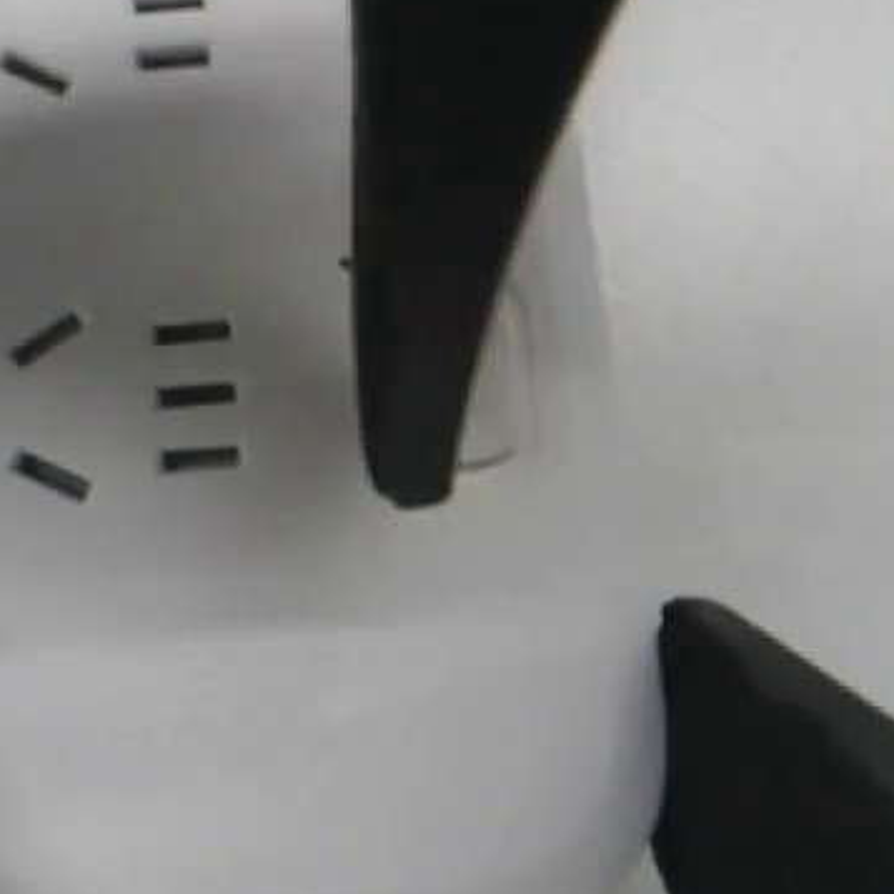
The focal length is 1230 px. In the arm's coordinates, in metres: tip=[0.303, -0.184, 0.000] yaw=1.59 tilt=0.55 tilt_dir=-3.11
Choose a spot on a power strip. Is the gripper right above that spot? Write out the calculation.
Power strip: at (279, 719)
Spot straight below the gripper: (290, 738)
Error right in the picture ≈ -0.001 m
Error up in the picture ≈ 0.003 m
Picture right, in the arm's axes = (cos(yaw), sin(yaw)) = (cos(1.59), sin(1.59)) = (-0.019, 1.000)
Picture up, in the arm's axes = (-sin(yaw), cos(yaw)) = (-1.000, -0.019)
Move = error right * picture right + error up * picture up = -0.001 * (-0.019, 1.000) + 0.003 * (-1.000, -0.019) = (-0.003, -0.001) m
Target = tip + move = (0.303, -0.184) + (-0.003, -0.001) = (0.300, -0.185) m
Length of the move = sqrt((-0.003)^2 + (-0.001)^2) = 0.003 m
Lined up (within 0.02 m)? 0.003 < 0.02, so yes
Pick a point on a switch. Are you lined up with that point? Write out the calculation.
Switch: at (509, 401)
Spot straight below the gripper: (290, 738)
Error right in the picture ≈ 0.021 m
Error up in the picture ≈ 0.032 m
Picture right, in the arm's axes = (cos(yaw), sin(yaw)) = (cos(1.59), sin(1.59)) = (-0.019, 1.000)
Picture up, in the arm's axes = (-sin(yaw), cos(yaw)) = (-1.000, -0.019)
Move = error right * picture right + error up * picture up = 0.021 * (-0.019, 1.000) + 0.032 * (-1.000, -0.019) = (-0.032, 0.020) m
Target = tip + move = (0.303, -0.184) + (-0.032, 0.020) = (0.271, -0.164) m
Length of the move = sqrt((-0.032)^2 + 0.020^2) = 0.038 m
Lined up (within 0.02 m)? 0.038 >= 0.02, so no
